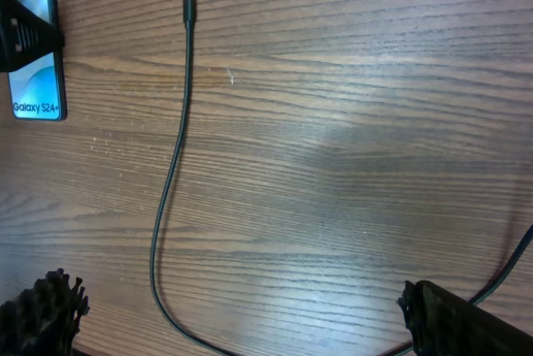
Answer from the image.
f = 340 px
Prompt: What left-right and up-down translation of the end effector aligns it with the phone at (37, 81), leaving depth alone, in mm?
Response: left 229 millimeters and up 13 millimeters

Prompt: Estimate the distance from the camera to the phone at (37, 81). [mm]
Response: roughly 358 millimeters

